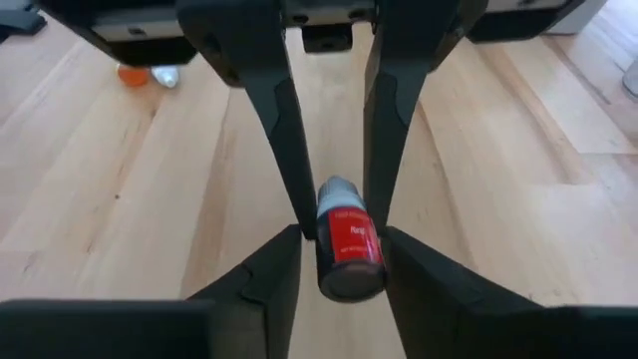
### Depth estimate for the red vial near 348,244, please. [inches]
3.4 inches

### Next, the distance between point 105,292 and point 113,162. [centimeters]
8.2 centimeters

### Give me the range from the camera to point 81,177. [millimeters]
181 millimeters

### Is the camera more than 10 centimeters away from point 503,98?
Yes

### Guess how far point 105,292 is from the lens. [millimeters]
142 millimeters

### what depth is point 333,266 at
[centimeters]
8.5 centimeters

